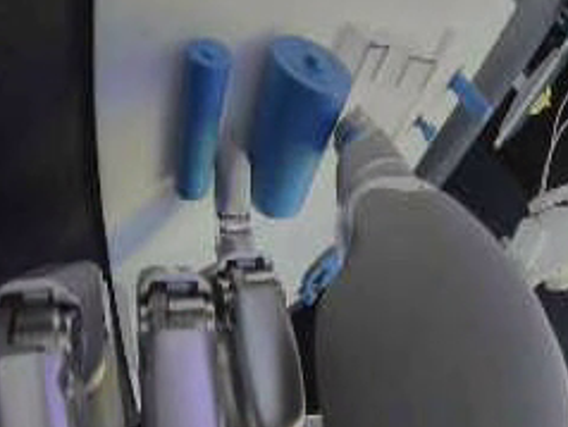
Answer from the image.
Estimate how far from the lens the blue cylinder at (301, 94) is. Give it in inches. 4.2
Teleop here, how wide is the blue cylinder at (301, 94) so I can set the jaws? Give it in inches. 1.2
